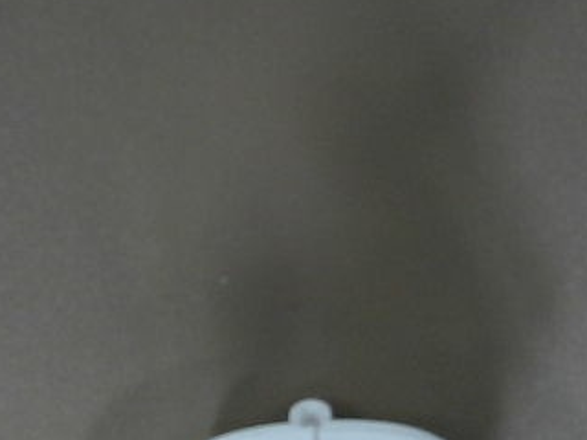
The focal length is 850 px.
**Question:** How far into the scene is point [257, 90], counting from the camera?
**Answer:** 10.9 centimetres

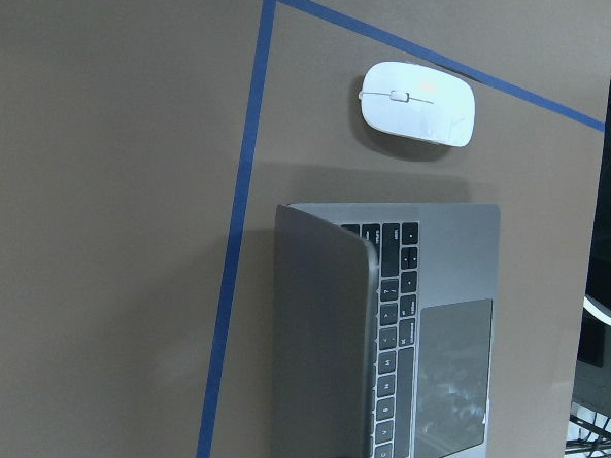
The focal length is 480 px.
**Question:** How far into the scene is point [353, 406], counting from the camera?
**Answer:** 20.1 centimetres

